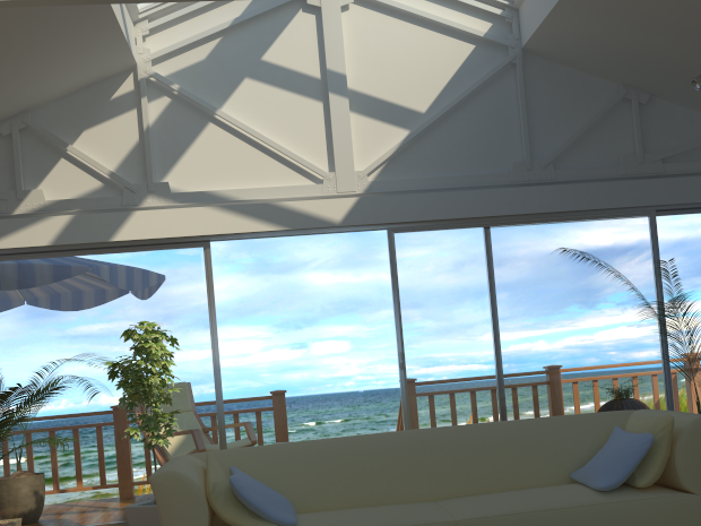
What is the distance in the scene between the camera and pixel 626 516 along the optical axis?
411 cm

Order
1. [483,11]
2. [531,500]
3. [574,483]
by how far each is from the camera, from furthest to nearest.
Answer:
1. [483,11]
2. [574,483]
3. [531,500]

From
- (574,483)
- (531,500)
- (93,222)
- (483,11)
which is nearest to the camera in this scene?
(531,500)

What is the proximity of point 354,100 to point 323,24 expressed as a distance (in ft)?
1.90

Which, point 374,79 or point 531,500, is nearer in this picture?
point 531,500

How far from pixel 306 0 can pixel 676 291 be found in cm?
351

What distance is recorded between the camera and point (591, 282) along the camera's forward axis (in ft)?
24.4

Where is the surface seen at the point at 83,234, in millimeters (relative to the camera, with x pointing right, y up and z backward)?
(-1838, 188, -7116)

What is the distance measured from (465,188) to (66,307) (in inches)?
117

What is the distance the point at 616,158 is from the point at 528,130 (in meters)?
0.72

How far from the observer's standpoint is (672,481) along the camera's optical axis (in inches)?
170

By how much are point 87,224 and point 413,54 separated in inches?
104

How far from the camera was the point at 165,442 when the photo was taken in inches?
251

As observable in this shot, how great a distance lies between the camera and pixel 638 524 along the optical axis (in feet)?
13.5

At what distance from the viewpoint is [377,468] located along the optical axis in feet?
15.5

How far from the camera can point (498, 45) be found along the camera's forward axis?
7.60 meters

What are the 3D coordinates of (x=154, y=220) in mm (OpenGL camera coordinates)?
(-1362, 294, -7163)

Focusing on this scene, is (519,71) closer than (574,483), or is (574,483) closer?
(574,483)

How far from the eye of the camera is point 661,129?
7.63 metres

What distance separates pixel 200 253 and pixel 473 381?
2.17m

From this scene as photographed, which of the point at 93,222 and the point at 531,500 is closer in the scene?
the point at 531,500

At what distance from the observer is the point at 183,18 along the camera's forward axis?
293 inches

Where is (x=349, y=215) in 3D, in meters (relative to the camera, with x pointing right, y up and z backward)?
(0.00, 0.34, -7.27)
